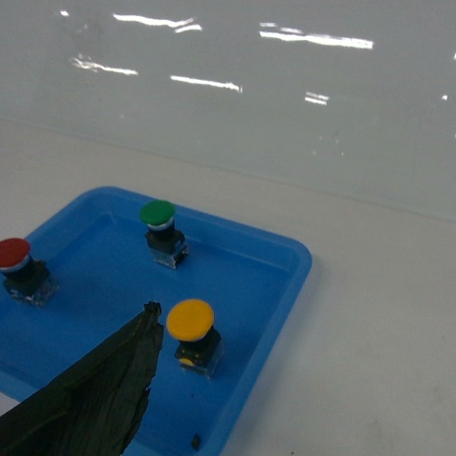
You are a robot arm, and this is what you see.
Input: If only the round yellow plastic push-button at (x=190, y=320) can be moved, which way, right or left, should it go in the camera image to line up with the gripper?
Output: Right
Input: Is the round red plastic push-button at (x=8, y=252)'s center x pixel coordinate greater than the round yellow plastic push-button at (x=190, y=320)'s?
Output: No
